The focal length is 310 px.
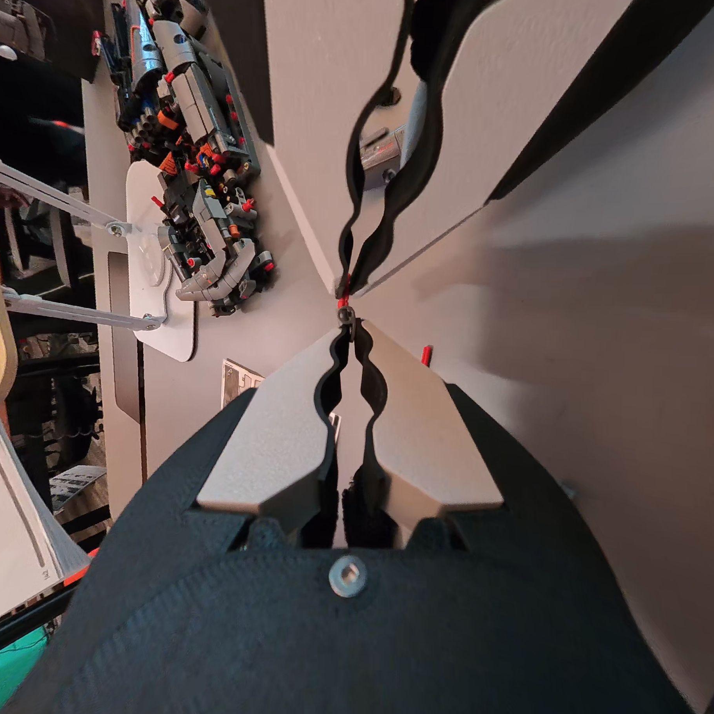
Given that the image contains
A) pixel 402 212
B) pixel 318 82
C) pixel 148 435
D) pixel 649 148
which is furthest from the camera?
pixel 148 435

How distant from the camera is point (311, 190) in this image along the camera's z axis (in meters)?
0.085

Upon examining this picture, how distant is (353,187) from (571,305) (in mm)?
132

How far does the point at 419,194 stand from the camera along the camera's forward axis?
0.280 ft

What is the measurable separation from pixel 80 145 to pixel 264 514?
1356 millimetres

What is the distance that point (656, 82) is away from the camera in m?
0.133

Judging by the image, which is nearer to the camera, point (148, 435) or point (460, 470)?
point (460, 470)

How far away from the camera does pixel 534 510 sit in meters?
0.063

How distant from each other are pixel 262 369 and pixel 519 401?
21.9cm

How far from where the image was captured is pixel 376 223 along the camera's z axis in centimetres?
21.3

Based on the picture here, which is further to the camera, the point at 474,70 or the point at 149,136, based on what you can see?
the point at 149,136

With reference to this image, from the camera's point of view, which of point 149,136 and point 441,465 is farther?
point 149,136

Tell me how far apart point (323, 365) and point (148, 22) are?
0.355 m

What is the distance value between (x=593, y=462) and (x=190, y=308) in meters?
0.380

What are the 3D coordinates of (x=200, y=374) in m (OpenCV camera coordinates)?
(-0.185, 0.021, 0.366)

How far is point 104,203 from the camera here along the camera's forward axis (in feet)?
1.513

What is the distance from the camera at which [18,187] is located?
0.306 meters

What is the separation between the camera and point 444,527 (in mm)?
59

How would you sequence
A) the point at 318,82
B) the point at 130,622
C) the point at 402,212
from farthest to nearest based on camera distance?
the point at 402,212, the point at 318,82, the point at 130,622

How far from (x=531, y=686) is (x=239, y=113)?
358 mm

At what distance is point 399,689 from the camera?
0.127 feet

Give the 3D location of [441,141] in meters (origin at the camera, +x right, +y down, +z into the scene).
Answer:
(0.020, -0.050, 0.074)

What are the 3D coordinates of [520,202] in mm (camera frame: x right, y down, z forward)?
(84, -80, 165)
